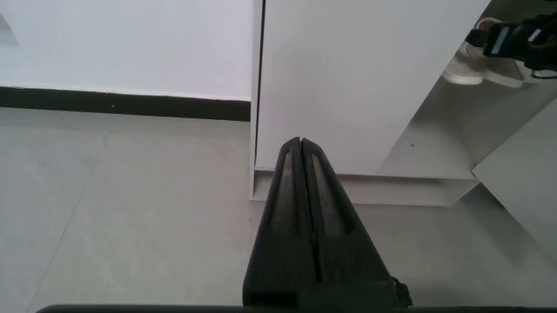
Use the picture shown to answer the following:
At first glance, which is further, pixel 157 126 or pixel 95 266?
pixel 157 126

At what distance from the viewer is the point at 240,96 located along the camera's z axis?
79.6 centimetres

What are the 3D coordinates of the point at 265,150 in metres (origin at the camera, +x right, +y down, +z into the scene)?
(-0.021, -0.020, 0.551)

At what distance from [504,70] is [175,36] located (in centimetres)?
66.4

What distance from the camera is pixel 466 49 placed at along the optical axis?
47.5 cm

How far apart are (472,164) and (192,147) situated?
2.344 feet

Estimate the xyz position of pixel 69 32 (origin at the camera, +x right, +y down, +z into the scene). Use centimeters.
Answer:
(-48.0, -29.8, 64.4)

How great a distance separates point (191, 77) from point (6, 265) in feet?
1.886

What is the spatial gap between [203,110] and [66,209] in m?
0.416

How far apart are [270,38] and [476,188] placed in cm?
78.2

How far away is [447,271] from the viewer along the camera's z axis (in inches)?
26.81

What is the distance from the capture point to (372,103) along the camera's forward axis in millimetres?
462

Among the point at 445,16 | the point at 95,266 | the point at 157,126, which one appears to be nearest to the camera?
the point at 445,16

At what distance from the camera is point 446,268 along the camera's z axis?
684mm

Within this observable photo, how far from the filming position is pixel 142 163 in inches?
29.24

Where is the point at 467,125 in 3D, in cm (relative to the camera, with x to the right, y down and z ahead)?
(47.2, -8.8, 68.6)

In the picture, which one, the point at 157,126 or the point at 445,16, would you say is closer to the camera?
the point at 445,16

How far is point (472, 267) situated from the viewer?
2.274 ft

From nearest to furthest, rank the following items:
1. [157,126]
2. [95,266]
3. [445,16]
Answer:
[445,16] < [95,266] < [157,126]

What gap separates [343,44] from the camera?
38.2 centimetres

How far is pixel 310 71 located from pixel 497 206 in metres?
0.745

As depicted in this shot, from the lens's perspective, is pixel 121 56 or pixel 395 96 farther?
pixel 121 56

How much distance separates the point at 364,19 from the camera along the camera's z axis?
1.166ft
